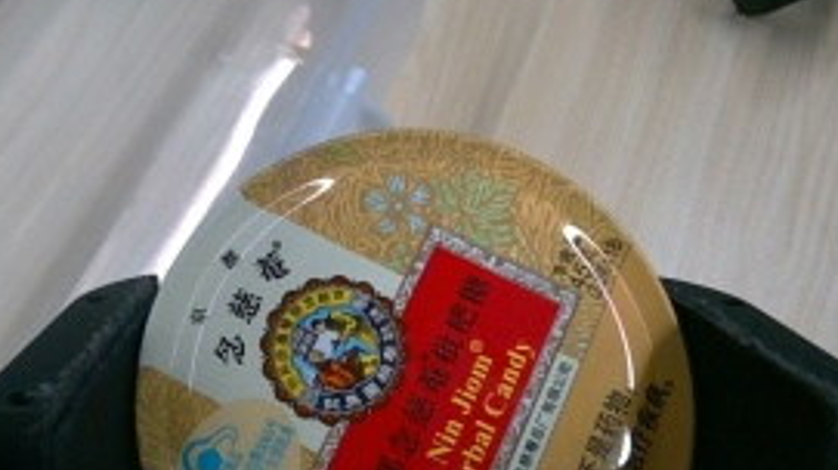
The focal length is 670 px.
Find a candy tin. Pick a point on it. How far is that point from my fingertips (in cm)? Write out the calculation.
Where the fingertips would meet: pixel (400, 320), depth: about 11.4 cm
Candy tin: pixel (419, 397), depth: about 7.8 cm
Ahead = object depth - fingertip depth = 7.8 - 11.4 = -3.6 cm
Right of the fingertips: about -0.1 cm
Down from the fingertips: about 0.7 cm
Distance = sqrt(ahead^2 + right^2 + down^2) = sqrt((-3.6)^2 + (-0.1)^2 + 0.7^2) = 3.7 cm
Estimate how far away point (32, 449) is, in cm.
6.4
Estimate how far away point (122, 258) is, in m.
0.253
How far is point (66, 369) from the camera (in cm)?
7.1
